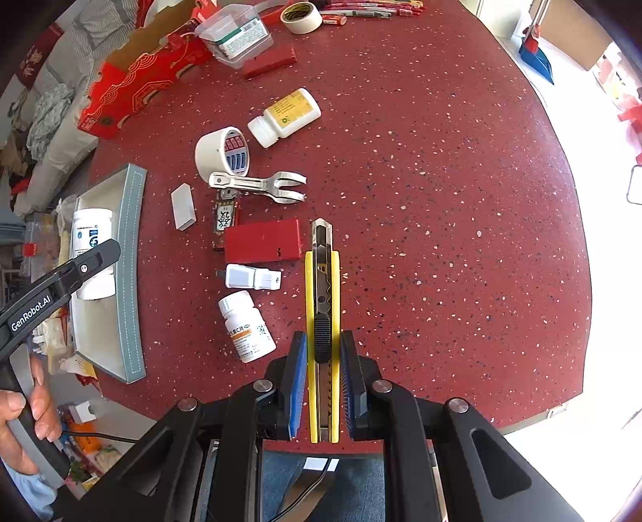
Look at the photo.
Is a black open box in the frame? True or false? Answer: False.
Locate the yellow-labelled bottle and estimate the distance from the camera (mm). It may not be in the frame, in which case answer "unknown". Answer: column 287, row 117, 184 mm
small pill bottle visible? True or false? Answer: True.
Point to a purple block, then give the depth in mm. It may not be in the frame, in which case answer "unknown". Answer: unknown
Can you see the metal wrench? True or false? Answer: True.
